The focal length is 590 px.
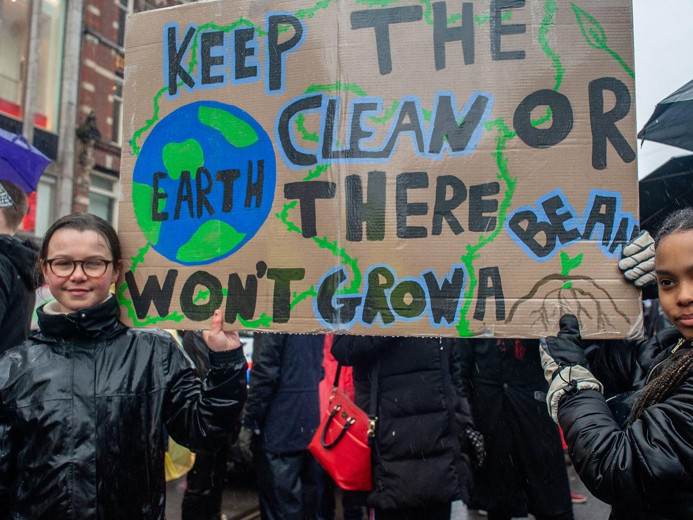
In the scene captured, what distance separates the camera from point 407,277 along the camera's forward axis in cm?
208

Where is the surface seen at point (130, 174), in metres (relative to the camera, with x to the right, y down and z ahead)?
(-0.86, -0.34, 2.41)

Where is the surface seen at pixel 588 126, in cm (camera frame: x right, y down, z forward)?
(82, -45, 196)

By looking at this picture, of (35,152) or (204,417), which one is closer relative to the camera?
(204,417)

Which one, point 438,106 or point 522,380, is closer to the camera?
point 438,106

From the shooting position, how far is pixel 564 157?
6.48ft

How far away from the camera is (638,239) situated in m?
1.87

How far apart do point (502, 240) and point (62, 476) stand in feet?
5.39

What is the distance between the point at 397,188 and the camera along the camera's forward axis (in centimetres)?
214

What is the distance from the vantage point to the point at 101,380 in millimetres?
2063

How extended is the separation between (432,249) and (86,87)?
16374mm

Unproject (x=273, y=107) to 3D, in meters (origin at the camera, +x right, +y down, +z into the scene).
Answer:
(-0.28, -0.58, 2.27)

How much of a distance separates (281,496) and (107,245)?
91.1 inches

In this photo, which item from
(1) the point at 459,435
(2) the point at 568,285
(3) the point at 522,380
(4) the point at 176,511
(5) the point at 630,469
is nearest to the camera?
(5) the point at 630,469

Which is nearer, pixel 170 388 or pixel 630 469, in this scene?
pixel 630 469

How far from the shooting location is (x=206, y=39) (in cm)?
239

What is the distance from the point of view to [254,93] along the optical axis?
231 cm

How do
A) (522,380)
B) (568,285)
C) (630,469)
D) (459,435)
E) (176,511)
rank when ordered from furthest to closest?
(176,511)
(522,380)
(459,435)
(568,285)
(630,469)

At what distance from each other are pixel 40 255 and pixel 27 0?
1536 cm

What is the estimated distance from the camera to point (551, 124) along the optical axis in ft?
6.55

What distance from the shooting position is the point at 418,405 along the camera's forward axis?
2995 mm

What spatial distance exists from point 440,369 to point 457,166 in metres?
1.35

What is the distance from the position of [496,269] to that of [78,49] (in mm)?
16637
